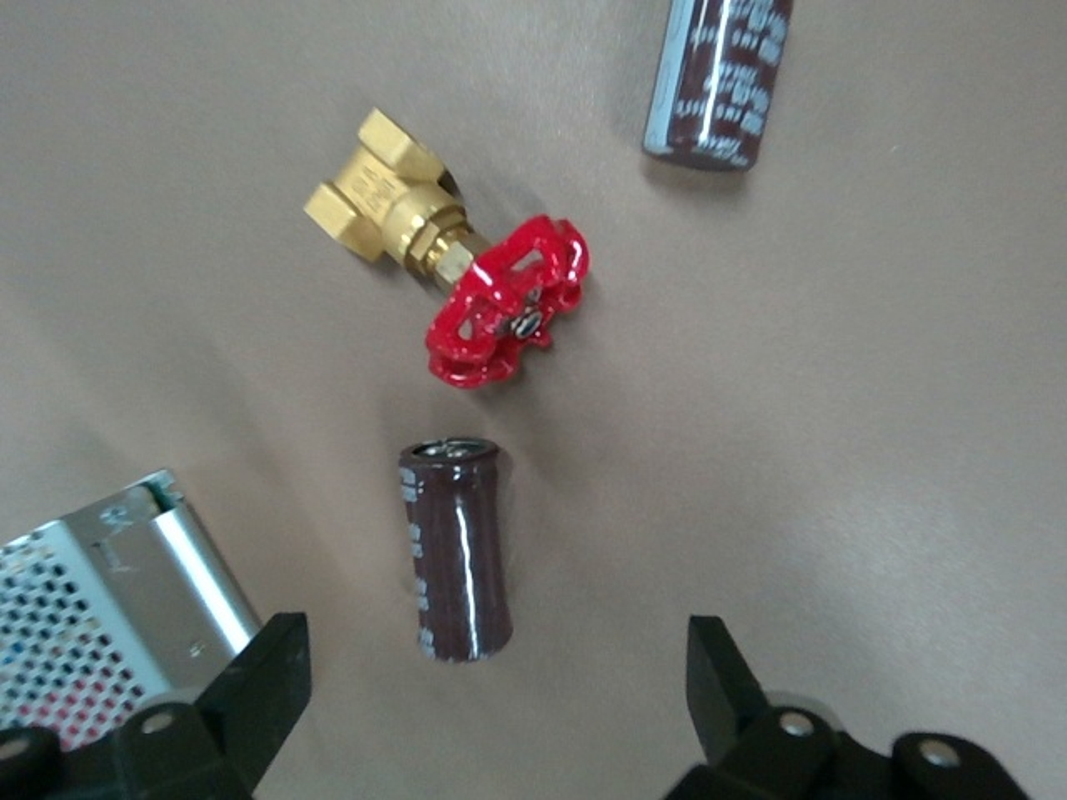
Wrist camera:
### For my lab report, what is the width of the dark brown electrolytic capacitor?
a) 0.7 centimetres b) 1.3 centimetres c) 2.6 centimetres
c) 2.6 centimetres

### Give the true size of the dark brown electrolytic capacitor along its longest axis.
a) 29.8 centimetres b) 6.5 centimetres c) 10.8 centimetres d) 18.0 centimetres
b) 6.5 centimetres

